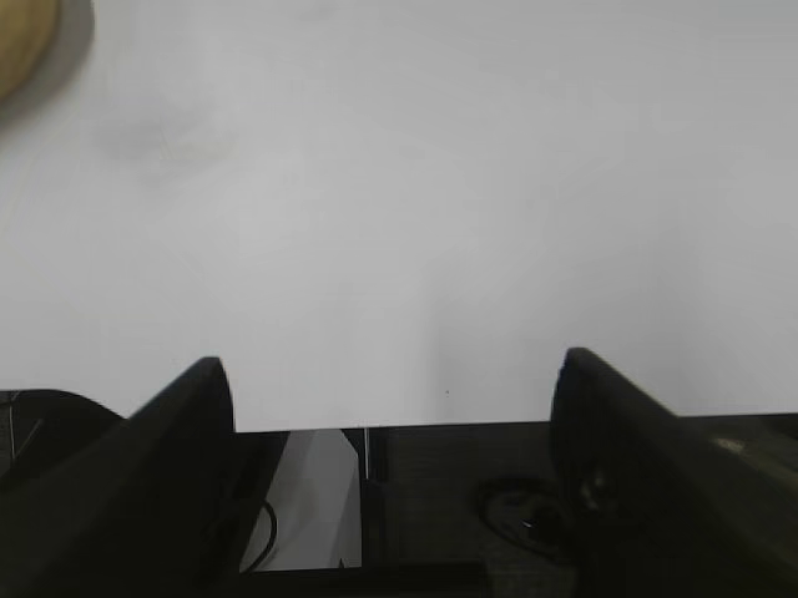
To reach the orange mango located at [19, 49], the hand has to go left.
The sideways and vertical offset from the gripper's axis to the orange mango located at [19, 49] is 14.5 cm left and 5.5 cm up.
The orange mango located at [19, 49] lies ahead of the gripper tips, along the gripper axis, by 16.2 cm.
